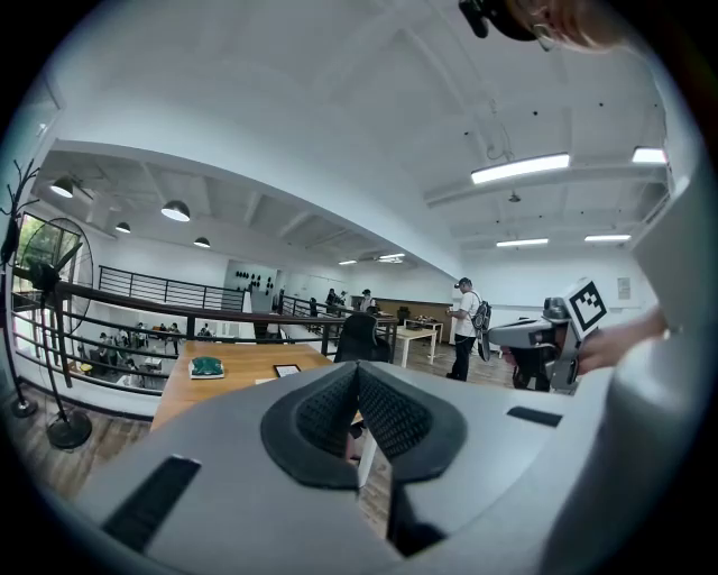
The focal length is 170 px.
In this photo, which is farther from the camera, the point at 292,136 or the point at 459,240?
the point at 459,240

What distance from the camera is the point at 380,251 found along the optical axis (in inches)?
263.44

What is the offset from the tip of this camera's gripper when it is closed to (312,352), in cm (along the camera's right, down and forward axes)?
(-38.4, 53.5, 121.2)

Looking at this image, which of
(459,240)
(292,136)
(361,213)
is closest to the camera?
(292,136)

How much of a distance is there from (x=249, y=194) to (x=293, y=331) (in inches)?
174.07

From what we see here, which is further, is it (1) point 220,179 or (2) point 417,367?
(2) point 417,367

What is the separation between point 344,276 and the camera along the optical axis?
24.925ft

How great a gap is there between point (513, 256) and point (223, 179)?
22.144ft

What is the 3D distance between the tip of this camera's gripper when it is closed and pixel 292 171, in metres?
1.881

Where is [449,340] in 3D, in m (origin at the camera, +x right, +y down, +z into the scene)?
(3.090, 1.994, 5.103)

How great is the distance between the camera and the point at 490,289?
4466 millimetres

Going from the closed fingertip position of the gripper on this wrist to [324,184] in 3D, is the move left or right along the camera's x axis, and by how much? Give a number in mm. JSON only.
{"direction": "left", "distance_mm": 369}

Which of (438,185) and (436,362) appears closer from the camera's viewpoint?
(438,185)

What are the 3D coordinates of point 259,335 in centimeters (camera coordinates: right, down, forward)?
(-261.3, 143.2, 403.0)

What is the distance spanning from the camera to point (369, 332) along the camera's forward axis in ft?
3.433

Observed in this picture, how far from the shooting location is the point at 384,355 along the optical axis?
0.945 m

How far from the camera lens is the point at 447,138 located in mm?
1838

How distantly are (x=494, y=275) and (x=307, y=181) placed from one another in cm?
566.9

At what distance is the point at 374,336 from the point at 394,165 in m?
2.881

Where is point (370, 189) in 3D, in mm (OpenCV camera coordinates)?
(184, -1289, 2171)

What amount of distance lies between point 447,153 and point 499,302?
14.810 feet

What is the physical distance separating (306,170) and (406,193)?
1.952 meters

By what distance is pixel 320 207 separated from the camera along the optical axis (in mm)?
1682

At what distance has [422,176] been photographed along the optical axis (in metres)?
2.767

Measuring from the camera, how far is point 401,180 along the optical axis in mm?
2689

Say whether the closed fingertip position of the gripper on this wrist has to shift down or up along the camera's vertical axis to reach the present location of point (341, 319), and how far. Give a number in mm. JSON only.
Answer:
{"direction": "down", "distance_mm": 388}

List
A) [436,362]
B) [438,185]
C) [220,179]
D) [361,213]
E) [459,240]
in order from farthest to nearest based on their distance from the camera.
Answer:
[459,240], [436,362], [438,185], [361,213], [220,179]
